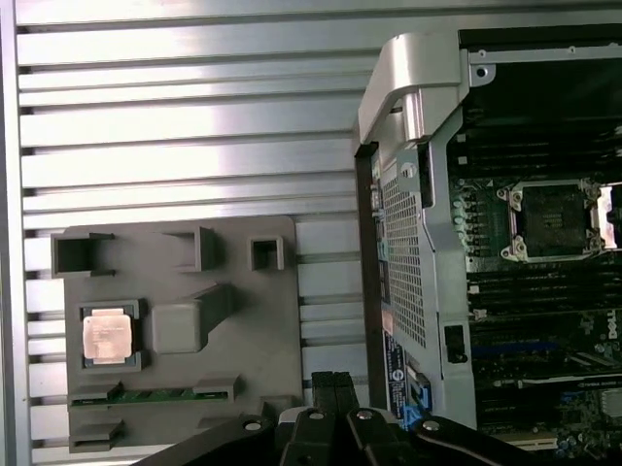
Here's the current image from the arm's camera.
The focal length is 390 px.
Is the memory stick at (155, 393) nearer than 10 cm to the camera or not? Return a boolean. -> false
